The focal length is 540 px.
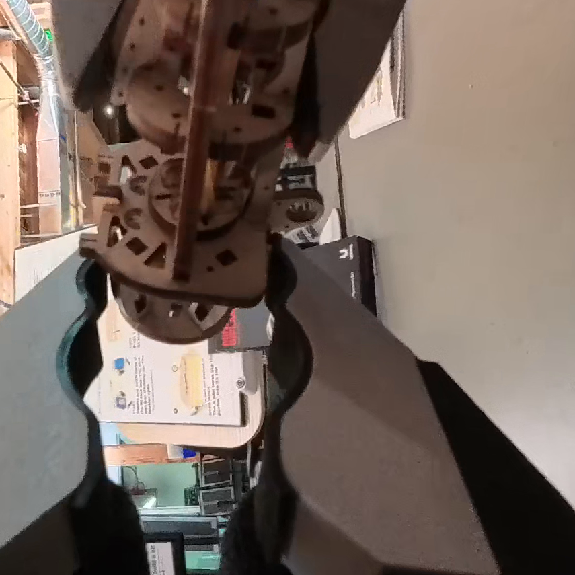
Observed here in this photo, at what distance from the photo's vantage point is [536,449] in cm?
26.8

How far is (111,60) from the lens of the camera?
92 mm

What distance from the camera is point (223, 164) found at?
106mm

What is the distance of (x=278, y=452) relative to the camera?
0.246ft

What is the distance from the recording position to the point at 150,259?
10.9 centimetres

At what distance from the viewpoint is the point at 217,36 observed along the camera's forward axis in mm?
83
